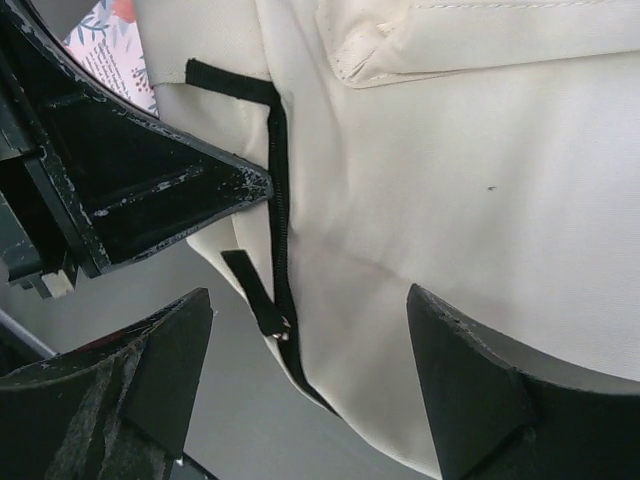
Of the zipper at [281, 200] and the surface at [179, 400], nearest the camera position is the surface at [179, 400].
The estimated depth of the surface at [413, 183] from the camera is 7.1 in.
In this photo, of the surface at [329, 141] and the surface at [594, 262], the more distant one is the surface at [329, 141].
